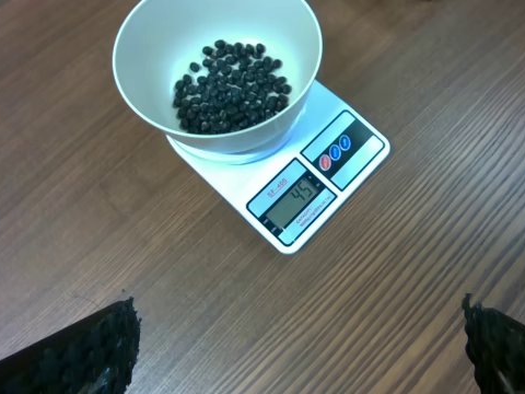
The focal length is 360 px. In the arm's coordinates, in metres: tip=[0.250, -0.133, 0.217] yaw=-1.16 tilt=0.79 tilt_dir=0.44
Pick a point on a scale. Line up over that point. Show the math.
Scale: pixel (321, 176)
Spot straight below the gripper: (316, 322)
Error right in the image ≈ 0.004 m
Error up in the image ≈ 0.131 m
Image right, in the arm's axes = (cos(yaw), sin(yaw)) = (cos(-1.16), sin(-1.16)) = (0.399, -0.917)
Image up, in the arm's axes = (-sin(yaw), cos(yaw)) = (0.917, 0.399)
Move = error right * image right + error up * image up = 0.004 * (0.399, -0.917) + 0.131 * (0.917, 0.399) = (0.122, 0.049) m
Target = tip + move = (0.250, -0.133) + (0.122, 0.049) = (0.372, -0.084) m
Length of the move = sqrt(0.122^2 + 0.049^2) = 0.131 m
Already lined up (within 0.02 m)? 0.131 >= 0.02, so no
